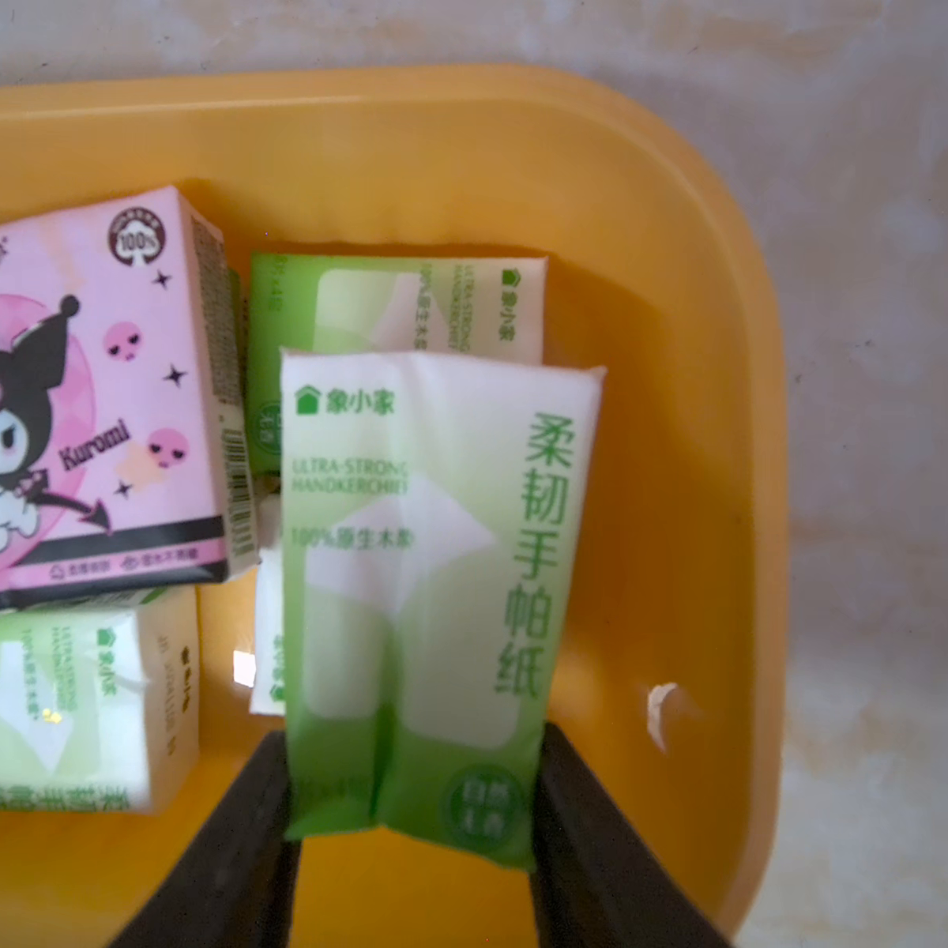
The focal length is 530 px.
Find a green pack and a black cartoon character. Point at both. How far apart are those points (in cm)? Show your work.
Green pack: pixel (434, 472), depth ≈ 8.4 cm
Black cartoon character: pixel (2, 383), depth ≈ 11.1 cm
Offset in the image plane ≈ 9.0 cm
Depth offset = 11.1 − 8.4 = 2.7 cm
Distance = √(offset in the image plane² + depth offset²) = √(9.0² + 2.7²) = 9.4 cm
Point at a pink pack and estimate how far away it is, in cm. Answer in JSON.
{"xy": [87, 298], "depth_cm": 10.9}
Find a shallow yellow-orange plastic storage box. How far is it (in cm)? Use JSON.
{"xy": [498, 159], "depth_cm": 10.6}
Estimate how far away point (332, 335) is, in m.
0.13
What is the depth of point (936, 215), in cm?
15.3
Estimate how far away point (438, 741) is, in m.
0.08
